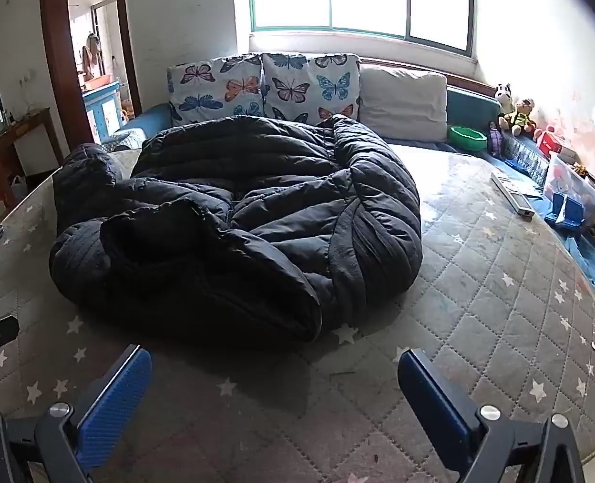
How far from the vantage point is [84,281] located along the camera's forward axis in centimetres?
19.9

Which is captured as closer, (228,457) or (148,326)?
(228,457)

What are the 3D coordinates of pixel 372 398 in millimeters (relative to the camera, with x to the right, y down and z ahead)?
(55, 109, 179)

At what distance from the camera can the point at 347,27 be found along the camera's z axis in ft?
6.70

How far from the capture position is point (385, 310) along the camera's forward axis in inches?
9.56

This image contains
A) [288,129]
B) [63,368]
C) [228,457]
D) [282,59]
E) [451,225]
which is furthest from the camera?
[282,59]

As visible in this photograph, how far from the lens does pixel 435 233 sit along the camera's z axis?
1.096ft

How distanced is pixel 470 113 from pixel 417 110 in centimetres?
48.7

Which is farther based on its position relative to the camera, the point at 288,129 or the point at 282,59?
the point at 282,59

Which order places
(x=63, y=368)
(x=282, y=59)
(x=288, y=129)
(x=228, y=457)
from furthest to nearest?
(x=282, y=59) → (x=288, y=129) → (x=63, y=368) → (x=228, y=457)

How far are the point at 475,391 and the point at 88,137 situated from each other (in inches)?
119.16

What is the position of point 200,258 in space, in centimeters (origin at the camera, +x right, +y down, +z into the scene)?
(-6.4, 1.1, 18.7)

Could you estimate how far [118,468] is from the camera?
12.3 cm

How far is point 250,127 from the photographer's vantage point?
1.576 feet

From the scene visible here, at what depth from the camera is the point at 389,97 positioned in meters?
1.62

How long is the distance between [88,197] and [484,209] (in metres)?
0.59

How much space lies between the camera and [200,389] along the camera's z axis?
18.3 cm

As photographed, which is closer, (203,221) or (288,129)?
(203,221)

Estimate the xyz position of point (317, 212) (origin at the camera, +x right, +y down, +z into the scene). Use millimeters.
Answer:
(21, -31, 304)

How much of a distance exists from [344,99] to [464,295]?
1656 mm

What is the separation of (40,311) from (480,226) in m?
0.60

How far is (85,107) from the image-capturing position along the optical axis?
1.94 meters

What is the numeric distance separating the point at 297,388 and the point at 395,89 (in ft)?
6.16
